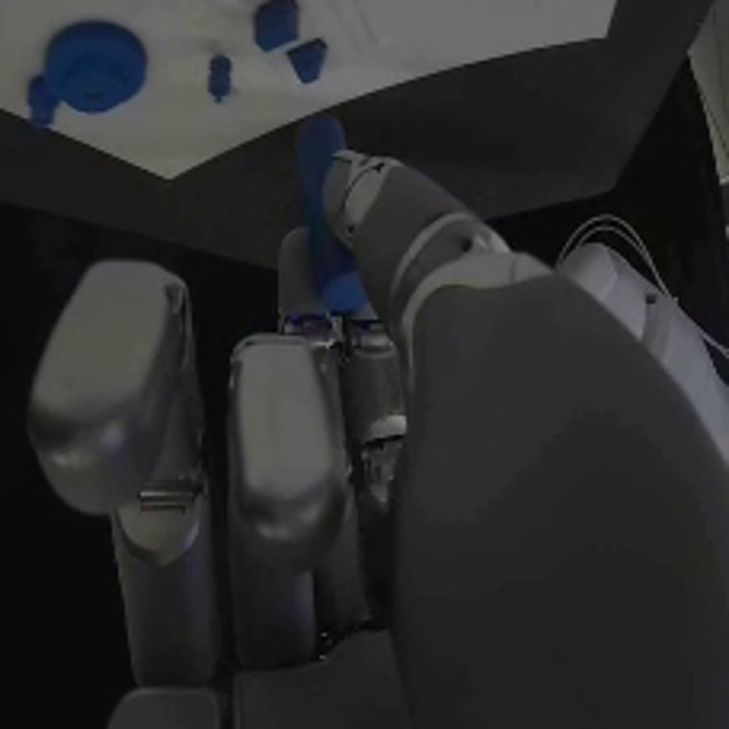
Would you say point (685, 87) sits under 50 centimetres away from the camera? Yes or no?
No.
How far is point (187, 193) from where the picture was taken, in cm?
The camera is 40.9 centimetres from point (187, 193).
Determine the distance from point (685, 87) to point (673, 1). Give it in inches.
Straight line: 49.6 inches.
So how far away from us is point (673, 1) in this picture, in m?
Somewhere near 0.204 metres.
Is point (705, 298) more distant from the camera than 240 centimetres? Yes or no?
No.
